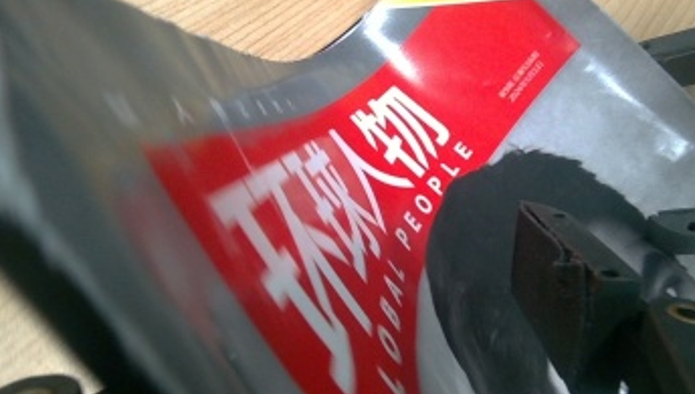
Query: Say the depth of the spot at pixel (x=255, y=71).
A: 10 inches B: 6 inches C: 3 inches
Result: B
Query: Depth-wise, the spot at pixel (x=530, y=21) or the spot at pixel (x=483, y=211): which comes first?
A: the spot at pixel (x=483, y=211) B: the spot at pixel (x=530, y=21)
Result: A
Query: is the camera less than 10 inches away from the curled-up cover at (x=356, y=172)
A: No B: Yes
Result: B
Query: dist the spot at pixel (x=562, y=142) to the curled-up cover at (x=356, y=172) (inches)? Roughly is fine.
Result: 3 inches
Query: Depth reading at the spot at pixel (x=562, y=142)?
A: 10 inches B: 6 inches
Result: B
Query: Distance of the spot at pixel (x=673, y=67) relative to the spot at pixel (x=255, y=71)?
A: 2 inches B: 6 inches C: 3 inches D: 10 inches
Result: B
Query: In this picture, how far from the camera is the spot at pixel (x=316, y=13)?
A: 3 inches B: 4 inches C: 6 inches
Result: C
